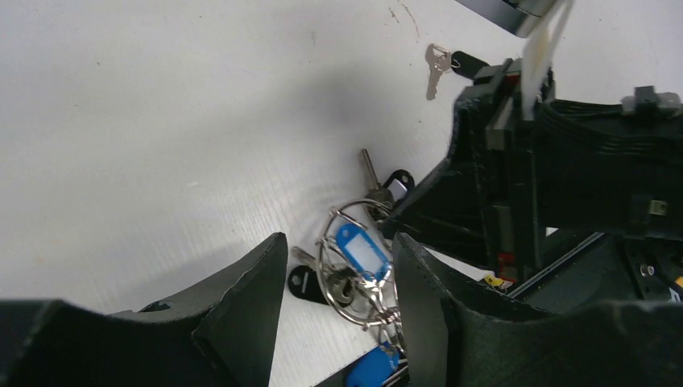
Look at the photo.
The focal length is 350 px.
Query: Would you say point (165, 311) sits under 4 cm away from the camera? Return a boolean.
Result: False
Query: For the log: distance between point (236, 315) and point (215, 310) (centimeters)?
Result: 1.0 cm
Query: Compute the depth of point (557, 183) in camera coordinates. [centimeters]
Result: 15.1 cm
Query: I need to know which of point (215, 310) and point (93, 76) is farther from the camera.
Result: Point (93, 76)
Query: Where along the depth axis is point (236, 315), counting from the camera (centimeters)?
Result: 7.8 cm
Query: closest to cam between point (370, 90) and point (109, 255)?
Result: Point (109, 255)
